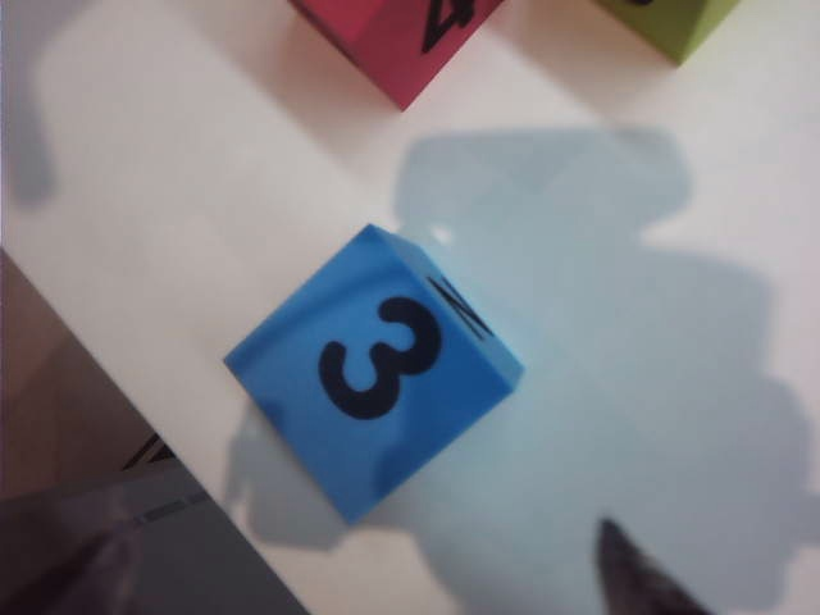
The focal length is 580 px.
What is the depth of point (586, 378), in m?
0.171
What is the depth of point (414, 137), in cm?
18.3
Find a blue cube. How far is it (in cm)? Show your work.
Location: (372, 372)
Opposite edges: (302, 285), (440, 450)
Size in the image = sqrt((440 - 302)^2 + (450 - 285)^2) = 215 px
True size ≈ 5.0 cm
Distance = focal length * true size / size in the image = 580 * 5.0 / 215 = 13.5 cm
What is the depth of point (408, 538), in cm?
18.3
